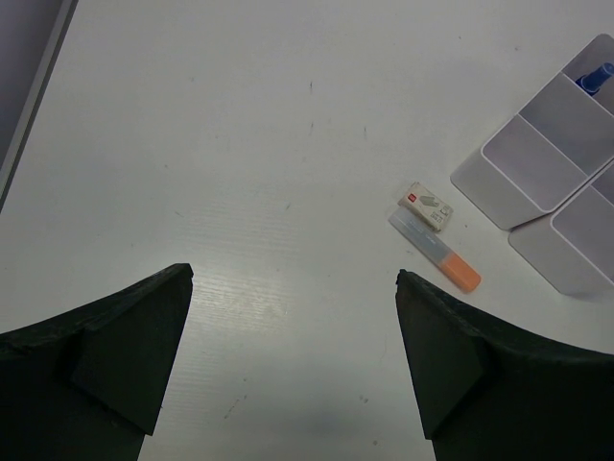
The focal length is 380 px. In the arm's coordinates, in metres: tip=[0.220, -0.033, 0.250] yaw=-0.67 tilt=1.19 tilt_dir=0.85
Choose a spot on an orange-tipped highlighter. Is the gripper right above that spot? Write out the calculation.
Orange-tipped highlighter: pixel (404, 220)
Spot straight below the gripper: (270, 321)
Error right in the image ≈ 0.141 m
Error up in the image ≈ 0.108 m
Image right, in the arm's axes = (cos(yaw), sin(yaw)) = (cos(-0.67), sin(-0.67)) = (0.784, -0.621)
Image up, in the arm's axes = (-sin(yaw), cos(yaw)) = (0.621, 0.784)
Move = error right * image right + error up * image up = 0.141 * (0.784, -0.621) + 0.108 * (0.621, 0.784) = (0.178, -0.003) m
Goal = tip + move = (0.220, -0.033) + (0.178, -0.003) = (0.398, -0.036) m
Distance to move = sqrt(0.178^2 + (-0.003)^2) = 0.178 m
Lined up (within 0.02 m)? 0.178 >= 0.02, so no
